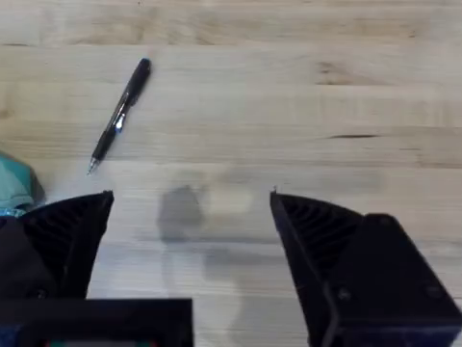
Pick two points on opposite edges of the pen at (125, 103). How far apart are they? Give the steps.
Physical size ~ 14.6 cm
Endpoints: (91, 173), (148, 60)
Size in the image = sqrt((148 - 91)**2 + (173 - 60)**2) = 127 px
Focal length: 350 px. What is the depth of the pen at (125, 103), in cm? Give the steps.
Depth = focal length * physical size / size in the image = 350 * 14.6 / 127 = 40.2 cm
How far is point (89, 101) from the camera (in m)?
0.413
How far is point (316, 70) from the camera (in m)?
0.400
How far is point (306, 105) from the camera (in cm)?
39.8
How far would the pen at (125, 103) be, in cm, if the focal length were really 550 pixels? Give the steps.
Depth = focal length * physical size / size in the image = 550 * 14.6 / 127 = 63.2 cm
